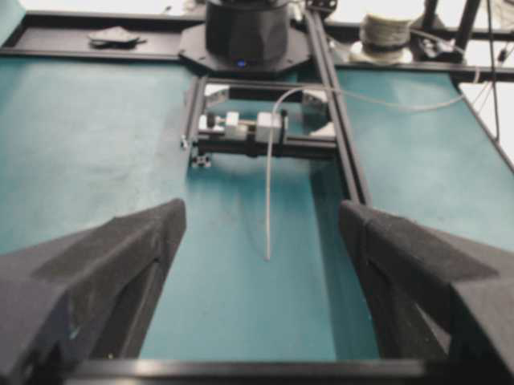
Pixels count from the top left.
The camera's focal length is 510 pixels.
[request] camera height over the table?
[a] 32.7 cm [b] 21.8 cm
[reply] [a] 32.7 cm
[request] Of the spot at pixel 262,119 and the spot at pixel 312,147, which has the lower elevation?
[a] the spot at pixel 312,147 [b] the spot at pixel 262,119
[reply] [a] the spot at pixel 312,147
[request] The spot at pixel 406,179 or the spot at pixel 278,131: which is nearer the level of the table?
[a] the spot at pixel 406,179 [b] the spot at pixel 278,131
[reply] [a] the spot at pixel 406,179
